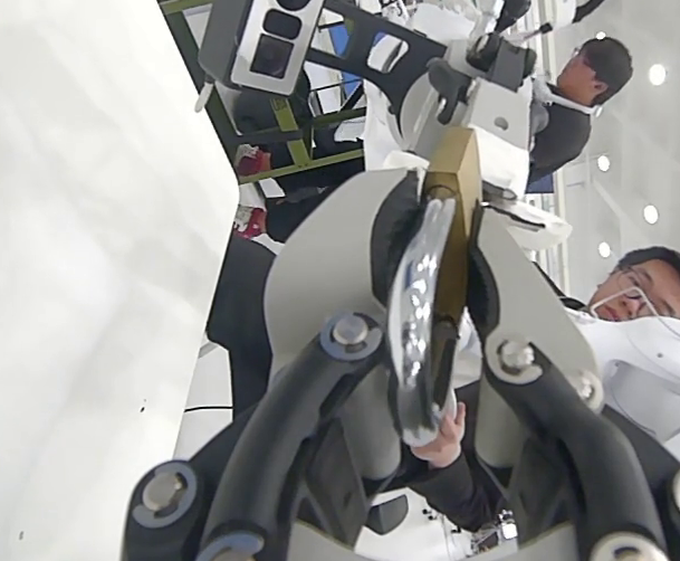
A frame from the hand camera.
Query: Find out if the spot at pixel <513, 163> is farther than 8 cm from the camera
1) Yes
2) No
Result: 1) Yes
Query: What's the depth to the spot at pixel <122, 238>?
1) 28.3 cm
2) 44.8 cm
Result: 2) 44.8 cm
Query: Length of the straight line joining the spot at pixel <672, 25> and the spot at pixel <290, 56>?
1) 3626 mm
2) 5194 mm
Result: 2) 5194 mm
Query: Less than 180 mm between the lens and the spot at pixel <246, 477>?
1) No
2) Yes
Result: 2) Yes
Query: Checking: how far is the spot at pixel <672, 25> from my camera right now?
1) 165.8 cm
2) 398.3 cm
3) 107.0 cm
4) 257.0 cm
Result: 2) 398.3 cm
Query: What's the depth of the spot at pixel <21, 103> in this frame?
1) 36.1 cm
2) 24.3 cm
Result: 1) 36.1 cm
